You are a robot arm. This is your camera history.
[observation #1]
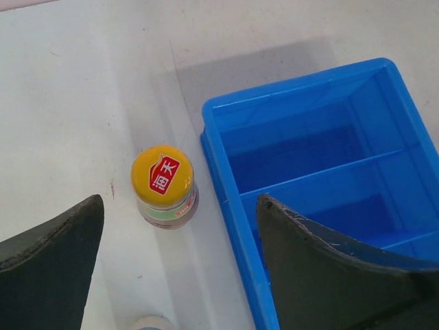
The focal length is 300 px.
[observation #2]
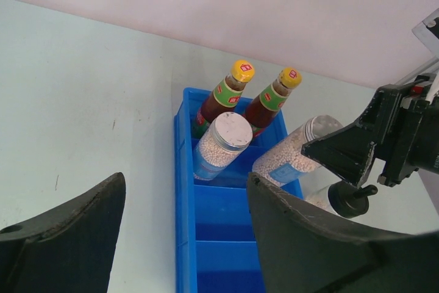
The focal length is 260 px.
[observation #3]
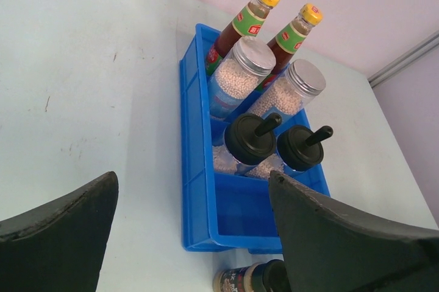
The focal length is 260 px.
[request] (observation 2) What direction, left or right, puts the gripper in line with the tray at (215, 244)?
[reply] right
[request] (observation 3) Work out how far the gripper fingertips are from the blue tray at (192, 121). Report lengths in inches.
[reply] 9.3 in
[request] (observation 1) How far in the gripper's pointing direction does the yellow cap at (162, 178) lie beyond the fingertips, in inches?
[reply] 0.4 in
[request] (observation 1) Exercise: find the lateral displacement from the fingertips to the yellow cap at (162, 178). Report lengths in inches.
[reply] left: 0.3 in
